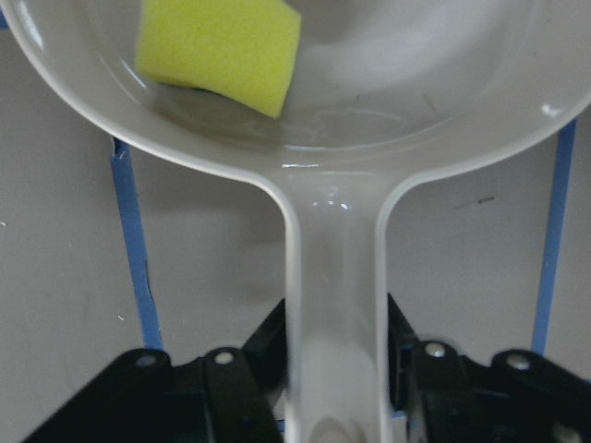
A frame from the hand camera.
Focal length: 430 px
1. Find the distance between the spot at pixel (x=529, y=24) and the camera.
a) 29.4 centimetres
b) 50.9 centimetres
c) 17.0 centimetres
c
2. Depth estimate for the spot at pixel (x=301, y=321), please.
a) 3.3 centimetres
b) 1.6 centimetres
c) 6.6 centimetres
d) 13.4 centimetres
d
3. What distance separates the spot at pixel (x=557, y=299) from the camera?
a) 6.2 centimetres
b) 56.2 centimetres
c) 12.9 centimetres
d) 26.9 centimetres
d
4. what depth is the spot at pixel (x=78, y=174) at
a) 40.8 centimetres
b) 21.3 centimetres
b
5. I need to know which is nearer the camera, the spot at pixel (x=403, y=292) or the spot at pixel (x=459, y=161).
a) the spot at pixel (x=459, y=161)
b) the spot at pixel (x=403, y=292)
a
6. So how far away from us is the spot at pixel (x=102, y=337) in this picture?
a) 23.8 centimetres
b) 13.3 centimetres
a
7. how far between the spot at pixel (x=403, y=292) and the spot at pixel (x=301, y=321)
a) 7.5 centimetres
b) 13.5 centimetres
b
